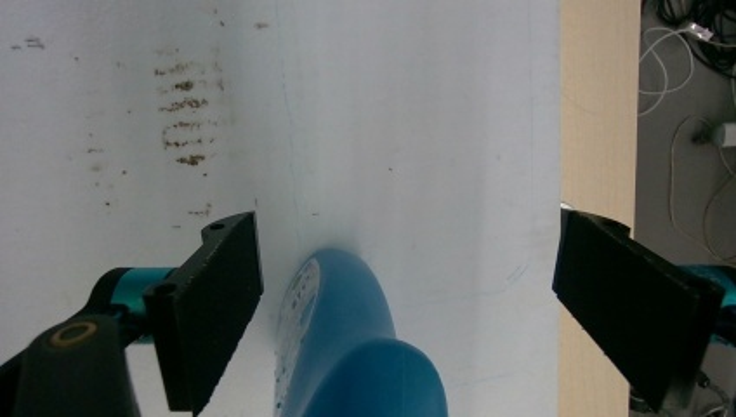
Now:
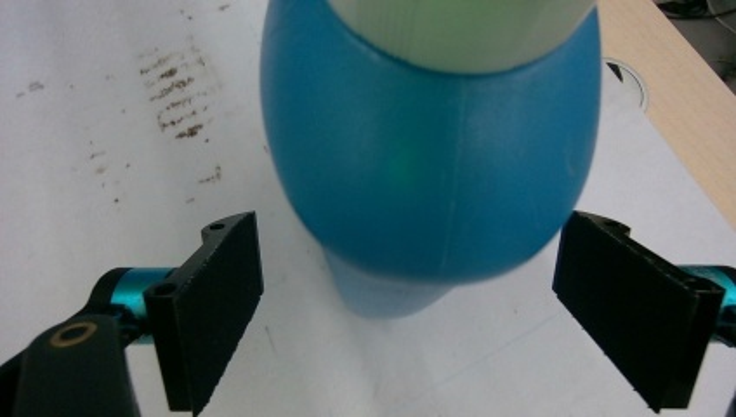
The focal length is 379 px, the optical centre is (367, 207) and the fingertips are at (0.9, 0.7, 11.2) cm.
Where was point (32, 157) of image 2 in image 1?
[25, 128]
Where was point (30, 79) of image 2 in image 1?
[29, 30]
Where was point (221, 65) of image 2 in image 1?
[239, 97]
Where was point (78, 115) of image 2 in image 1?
[81, 98]
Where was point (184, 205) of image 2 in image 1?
[170, 230]
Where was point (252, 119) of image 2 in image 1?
[253, 168]
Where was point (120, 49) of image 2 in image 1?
[137, 33]
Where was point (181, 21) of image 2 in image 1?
[211, 25]
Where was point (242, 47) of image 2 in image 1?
[265, 85]
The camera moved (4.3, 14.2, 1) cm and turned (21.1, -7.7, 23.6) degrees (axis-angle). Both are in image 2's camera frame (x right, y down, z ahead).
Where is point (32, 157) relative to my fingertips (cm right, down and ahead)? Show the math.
Match in image 1: (25, 128)
Lens distortion: small
Corrected for the turn = (25, 128) rotated by (-21.1, 7.7, -23.6) degrees = (117, 394)
Disparity in y = 394 − 157 = 237 px
Pixels from centre = 394 − 207 = 187 px
Depth = (focal length × move down − pixels from centre × move ahead) / disparity = (379 × 14.2 − 187 × 1) / 237 = (5381.8 − 187) / 237 = 5194.8 / 237 = 21.9 cm
Right of the camera ≈ -19.6 cm
Down from the camera ≈ -3.0 cm
From the fingertips = (right, down, depth) − fingertips = (-19.6, -3.0, 21.9) − (0.9, 0.7, 11.2) = (-20.5, -3.7, 10.7) cm
Would the fingertips close on that exact spot? no
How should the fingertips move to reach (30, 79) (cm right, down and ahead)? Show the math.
Match in image 1: (29, 30)
Lens distortion: small
Corrected for the turn = (29, 30) rotated by (-21.1, 7.7, -23.6) degrees = (110, 304)
Disparity in y = 304 − 79 = 225 px
Pixels from centre = 304 − 207 = 97 px
Depth = (focal length × move down − pixels from centre × move ahead) / disparity = (379 × 14.2 − 97 × 1) / 225 = (5381.8 − 97) / 225 = 5284.8 / 225 = 23.5 cm
Right of the camera ≈ -21.1 cm
Down from the camera ≈ -8.1 cm
From the fingertips = (right, down, depth) − fingertips = (-21.1, -8.1, 23.5) − (0.9, 0.7, 11.2) = (-22.0, -8.8, 12.3) cm
Would the fingertips close on that exact spot? no
